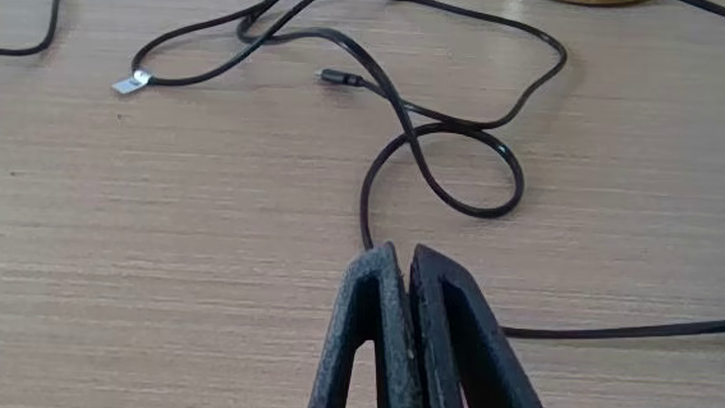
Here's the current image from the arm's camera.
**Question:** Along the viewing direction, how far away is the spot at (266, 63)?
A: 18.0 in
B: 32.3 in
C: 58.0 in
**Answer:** A

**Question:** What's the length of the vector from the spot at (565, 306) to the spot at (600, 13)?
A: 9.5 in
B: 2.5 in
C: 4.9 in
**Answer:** A

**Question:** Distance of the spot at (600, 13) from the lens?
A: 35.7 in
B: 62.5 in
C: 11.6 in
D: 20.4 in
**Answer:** D

